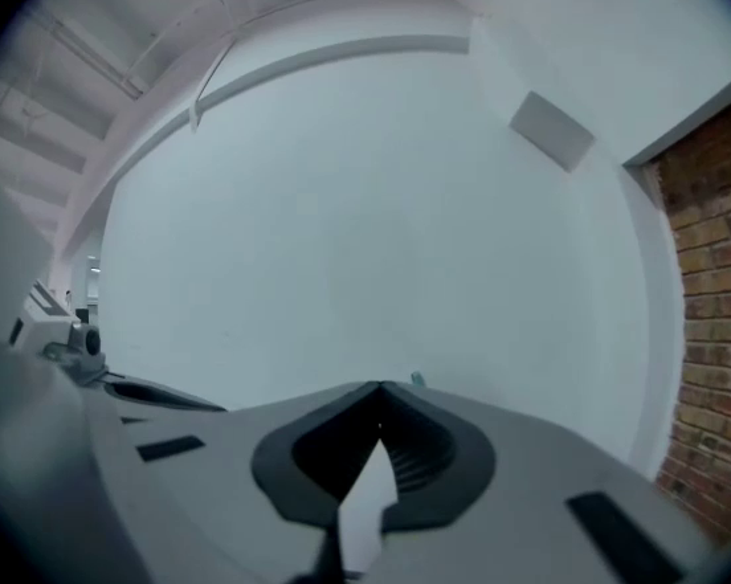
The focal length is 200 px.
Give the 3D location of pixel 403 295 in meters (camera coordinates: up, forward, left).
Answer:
(-0.009, 0.417, -0.080)

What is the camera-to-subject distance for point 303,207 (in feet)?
1.525

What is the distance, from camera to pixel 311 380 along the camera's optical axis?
0.443 m

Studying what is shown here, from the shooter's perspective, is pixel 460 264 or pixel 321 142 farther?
pixel 321 142

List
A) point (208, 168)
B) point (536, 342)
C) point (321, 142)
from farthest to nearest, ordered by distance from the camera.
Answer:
point (208, 168), point (321, 142), point (536, 342)

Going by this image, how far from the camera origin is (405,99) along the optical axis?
0.433m

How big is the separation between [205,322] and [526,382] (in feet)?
2.791

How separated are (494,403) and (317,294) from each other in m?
0.473

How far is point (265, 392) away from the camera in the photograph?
46.5 centimetres

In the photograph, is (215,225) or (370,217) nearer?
(370,217)

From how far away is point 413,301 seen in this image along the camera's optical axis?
1.352 feet

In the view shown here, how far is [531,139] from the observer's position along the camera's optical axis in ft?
1.174

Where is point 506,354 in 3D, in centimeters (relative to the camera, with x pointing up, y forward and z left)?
(-14.2, 37.0, -30.6)

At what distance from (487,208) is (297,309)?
1.649 ft

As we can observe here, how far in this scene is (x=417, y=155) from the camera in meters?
0.422

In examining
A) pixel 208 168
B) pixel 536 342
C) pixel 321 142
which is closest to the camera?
pixel 536 342

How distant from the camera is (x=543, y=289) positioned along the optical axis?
0.359m

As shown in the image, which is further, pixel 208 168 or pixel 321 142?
pixel 208 168

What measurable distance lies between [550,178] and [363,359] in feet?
2.201

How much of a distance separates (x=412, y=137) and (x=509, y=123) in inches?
11.72

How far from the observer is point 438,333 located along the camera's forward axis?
40.0cm

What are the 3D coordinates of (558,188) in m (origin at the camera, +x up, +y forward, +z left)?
(0.270, 0.352, -0.508)

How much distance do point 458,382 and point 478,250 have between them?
0.290 metres
